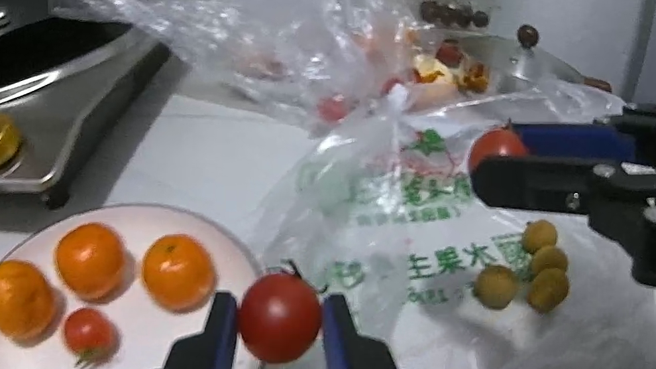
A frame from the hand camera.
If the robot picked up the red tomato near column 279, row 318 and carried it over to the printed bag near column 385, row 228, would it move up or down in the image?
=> Up.
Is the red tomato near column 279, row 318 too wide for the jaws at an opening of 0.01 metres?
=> Yes.
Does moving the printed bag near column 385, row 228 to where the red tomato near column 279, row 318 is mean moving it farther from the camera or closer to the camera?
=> Closer.
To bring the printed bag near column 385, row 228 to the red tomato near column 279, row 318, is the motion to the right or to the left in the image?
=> Left.
